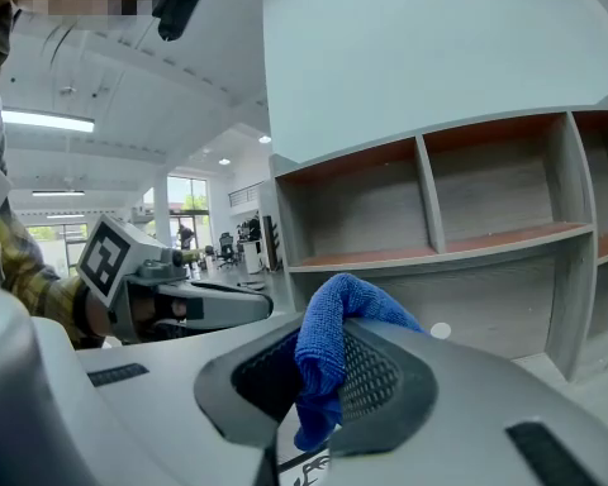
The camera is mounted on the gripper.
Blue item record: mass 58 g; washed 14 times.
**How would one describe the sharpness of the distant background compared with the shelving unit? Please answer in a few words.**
Less sharp and detailed

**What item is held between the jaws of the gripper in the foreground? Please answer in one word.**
Cloth

**farther from camera: point x=180, y=147 or point x=447, y=310?**
point x=180, y=147

**How far is the cloth at x=327, y=357 from me, looking through this camera in meters? Round it.**
0.08 metres

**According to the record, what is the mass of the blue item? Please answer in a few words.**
58 g

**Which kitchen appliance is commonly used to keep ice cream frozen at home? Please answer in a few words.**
A freezer

**Q: distance between point x=161, y=129 and the cloth at x=327, y=357 in meters? Round it.**
3.42 metres

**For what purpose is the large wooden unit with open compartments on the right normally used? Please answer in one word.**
Storage

